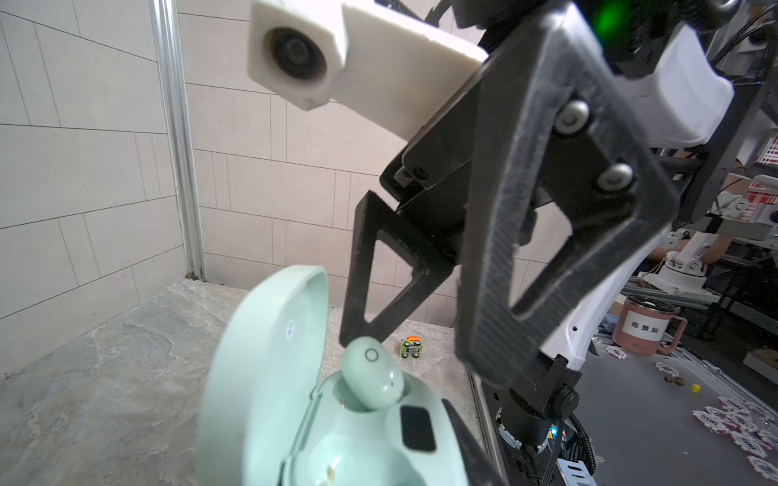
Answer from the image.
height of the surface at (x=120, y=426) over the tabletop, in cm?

0.0 cm

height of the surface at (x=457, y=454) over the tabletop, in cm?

30.4 cm

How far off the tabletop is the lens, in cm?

36.8 cm

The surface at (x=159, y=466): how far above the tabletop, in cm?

0.0 cm

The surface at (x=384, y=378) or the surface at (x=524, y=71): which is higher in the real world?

the surface at (x=524, y=71)

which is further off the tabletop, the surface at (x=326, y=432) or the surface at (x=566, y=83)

the surface at (x=566, y=83)

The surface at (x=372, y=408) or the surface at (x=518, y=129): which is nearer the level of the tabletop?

the surface at (x=372, y=408)

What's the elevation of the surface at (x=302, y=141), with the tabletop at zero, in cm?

34.7 cm

